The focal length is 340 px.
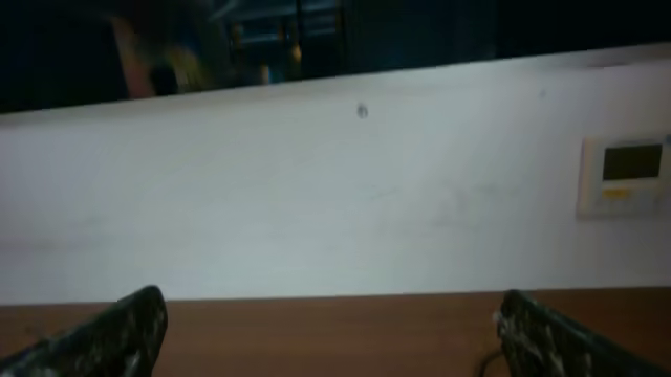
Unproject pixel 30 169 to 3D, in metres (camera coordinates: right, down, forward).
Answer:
(-0.573, -0.034, 0.640)

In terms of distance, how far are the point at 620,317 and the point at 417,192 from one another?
0.352 meters

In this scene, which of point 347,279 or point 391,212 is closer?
point 391,212

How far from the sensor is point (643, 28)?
1.590ft

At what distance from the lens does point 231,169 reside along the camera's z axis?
1.970ft

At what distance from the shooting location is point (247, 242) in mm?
630

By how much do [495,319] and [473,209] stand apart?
17.6 centimetres

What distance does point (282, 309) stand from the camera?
0.610 meters

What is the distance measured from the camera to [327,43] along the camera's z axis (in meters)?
0.533

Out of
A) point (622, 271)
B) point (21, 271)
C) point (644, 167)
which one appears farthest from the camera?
point (21, 271)

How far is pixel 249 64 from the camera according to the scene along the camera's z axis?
1.806ft

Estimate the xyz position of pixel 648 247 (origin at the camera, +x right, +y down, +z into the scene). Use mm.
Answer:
(524, 101, 560)

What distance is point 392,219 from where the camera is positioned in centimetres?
59.2

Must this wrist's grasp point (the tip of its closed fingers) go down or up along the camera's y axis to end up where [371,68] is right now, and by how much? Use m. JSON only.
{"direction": "up", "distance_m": 0.221}

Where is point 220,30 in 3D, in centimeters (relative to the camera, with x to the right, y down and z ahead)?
(-18.0, -25.1, 54.3)

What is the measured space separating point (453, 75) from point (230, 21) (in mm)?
363

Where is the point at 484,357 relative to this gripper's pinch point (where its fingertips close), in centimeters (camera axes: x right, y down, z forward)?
(20.5, 19.5, 36.0)

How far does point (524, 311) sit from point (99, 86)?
699 millimetres

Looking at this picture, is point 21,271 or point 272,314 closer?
point 272,314

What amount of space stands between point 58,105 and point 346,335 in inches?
24.88

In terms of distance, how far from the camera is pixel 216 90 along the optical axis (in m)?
0.564

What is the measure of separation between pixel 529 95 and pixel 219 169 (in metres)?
0.524

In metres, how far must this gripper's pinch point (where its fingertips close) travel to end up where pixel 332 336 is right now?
0.473

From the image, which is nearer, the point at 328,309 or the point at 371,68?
the point at 371,68

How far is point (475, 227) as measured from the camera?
581 millimetres

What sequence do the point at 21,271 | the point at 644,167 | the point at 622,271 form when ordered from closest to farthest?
the point at 644,167 < the point at 622,271 < the point at 21,271

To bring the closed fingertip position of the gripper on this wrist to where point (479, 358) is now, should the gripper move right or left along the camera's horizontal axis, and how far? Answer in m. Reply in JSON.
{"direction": "right", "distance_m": 0.198}
